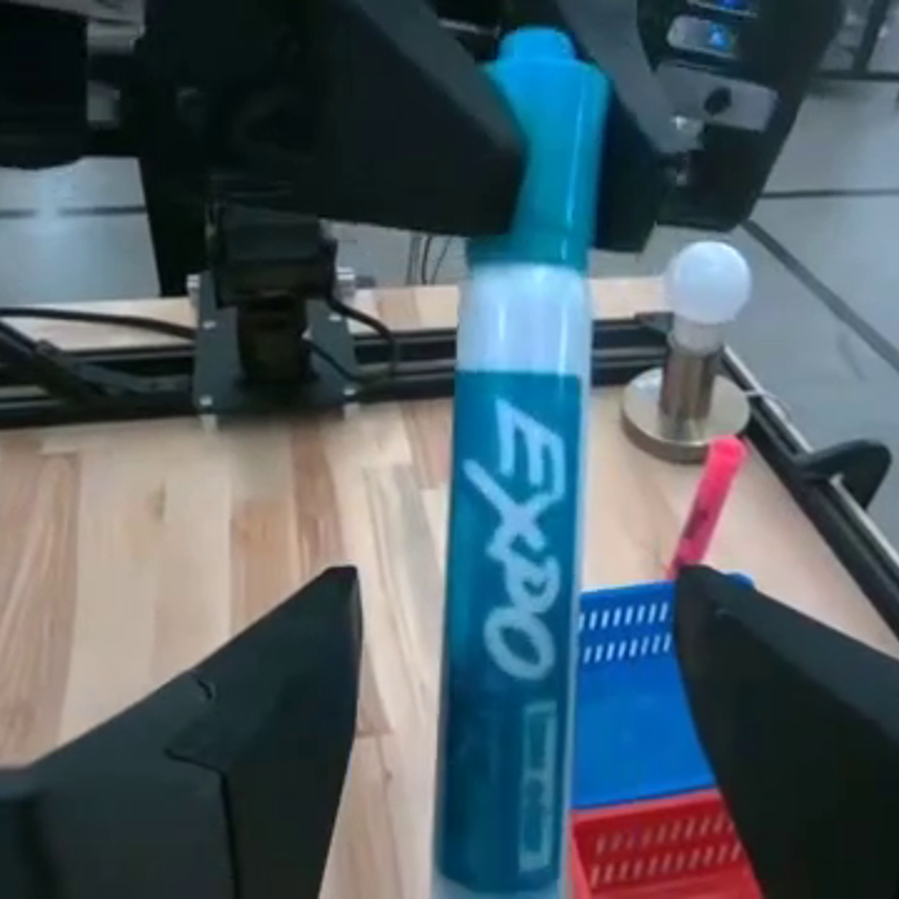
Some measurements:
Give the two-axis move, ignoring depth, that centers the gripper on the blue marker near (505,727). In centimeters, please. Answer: left: 0.3 centimetres, down: 0.7 centimetres
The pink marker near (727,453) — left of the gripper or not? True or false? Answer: false
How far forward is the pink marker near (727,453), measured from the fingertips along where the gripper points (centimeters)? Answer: roughly 32.1 centimetres
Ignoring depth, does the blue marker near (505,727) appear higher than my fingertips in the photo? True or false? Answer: false
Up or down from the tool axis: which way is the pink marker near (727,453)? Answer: down
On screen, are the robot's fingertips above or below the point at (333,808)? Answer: above
